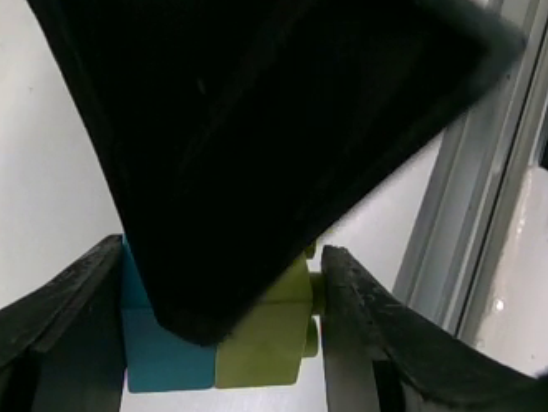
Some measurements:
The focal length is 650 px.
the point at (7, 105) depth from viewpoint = 32.7 cm
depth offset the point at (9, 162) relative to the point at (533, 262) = -11.4 cm
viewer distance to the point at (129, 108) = 9.7 cm
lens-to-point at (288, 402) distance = 37.8 cm
